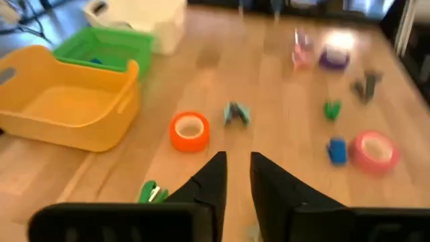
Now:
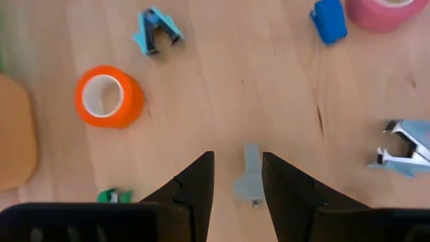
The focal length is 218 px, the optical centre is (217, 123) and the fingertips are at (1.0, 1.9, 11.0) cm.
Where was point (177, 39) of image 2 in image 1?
[245, 122]
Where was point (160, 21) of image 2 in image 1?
[239, 110]
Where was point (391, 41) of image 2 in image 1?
[374, 181]
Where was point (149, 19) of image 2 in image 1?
[233, 107]
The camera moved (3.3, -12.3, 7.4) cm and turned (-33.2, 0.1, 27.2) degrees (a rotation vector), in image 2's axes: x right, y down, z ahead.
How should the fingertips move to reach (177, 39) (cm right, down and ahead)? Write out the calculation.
Match in image 1: (245, 122)
Lens distortion: small
With the camera's turn undone = (245, 122) rotated by (33.2, -0.1, -27.2) degrees = (212, -32)
Parallax in y = -32 - 39 = -71 px
Pixels from centre = -32 - 123 = -155 px
Depth = (focal length * move down - pixels from centre * move ahead) / parallax = (218 * (-12.3) - (-155) * 7.4) / (-71) = (-2681.4 - (-1147)) / (-71) = -1534.4 / (-71) = 21.6 cm
Right of the camera = (x - centre x) * depth / focal length = (177 - 217) * 21.6 / 218 = -4.0 cm
Down from the camera = (y - centre y) * depth / focal length = (39 - 123) * 21.6 / 218 = -8.3 cm
From the fingertips = (right, down, depth) - fingertips = (-4.0, -8.3, 21.6) - (1.0, 1.9, 11.0) = (-5.0, -10.2, 10.6) cm
Would the fingertips close on that exact spot? no
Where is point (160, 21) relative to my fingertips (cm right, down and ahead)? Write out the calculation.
Match in image 1: (239, 110)
Lens distortion: small
With the camera's turn undone = (239, 110) rotated by (33.2, -0.1, -27.2) degrees = (198, -45)
Parallax in y = -45 - 21 = -66 px
Pixels from centre = -45 - 123 = -168 px
Depth = (focal length * move down - pixels from centre * move ahead) / parallax = (218 * (-12.3) - (-168) * 7.4) / (-66) = (-2681.4 - (-1243.2)) / (-66) = -1438.2 / (-66) = 21.8 cm
Right of the camera = (x - centre x) * depth / focal length = (160 - 217) * 21.8 / 218 = -5.7 cm
Down from the camera = (y - centre y) * depth / focal length = (21 - 123) * 21.8 / 218 = -10.2 cm
From the fingertips = (right, down, depth) - fingertips = (-5.7, -10.2, 21.8) - (1.0, 1.9, 11.0) = (-6.7, -12.1, 10.8) cm
Would the fingertips close on that exact spot? no
